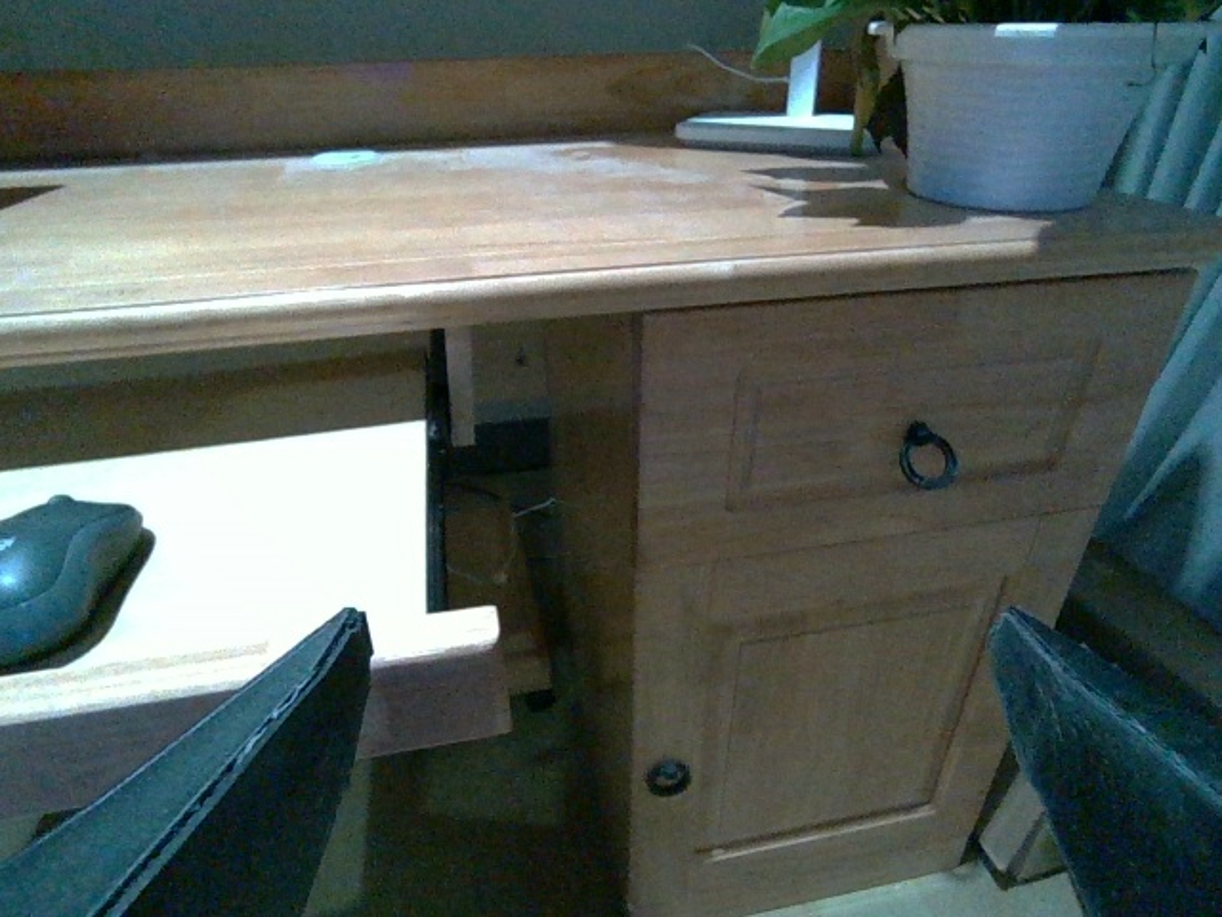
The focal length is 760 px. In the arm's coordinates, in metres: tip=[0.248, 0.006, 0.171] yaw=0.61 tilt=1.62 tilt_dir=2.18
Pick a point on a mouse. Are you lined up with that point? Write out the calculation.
Mouse: pixel (58, 562)
Spot straight below the gripper: (668, 894)
Error right in the image ≈ -0.203 m
Error up in the image ≈ 0.139 m
Image right, in the arm's axes = (cos(yaw), sin(yaw)) = (cos(0.61), sin(0.61)) = (0.820, 0.573)
Image up, in the arm's axes = (-sin(yaw), cos(yaw)) = (-0.573, 0.820)
Move = error right × image right + error up × image up = -0.203 × (0.820, 0.573) + 0.139 × (-0.573, 0.820) = (-0.246, -0.002) m
Target = tip + move = (0.248, 0.006) + (-0.246, -0.002) = (0.002, 0.004) m
Distance to move = √((-0.246)² + (-0.002)²) = 0.246 m
Lined up (within 0.02 m)? 0.246 ≥ 0.02, so no
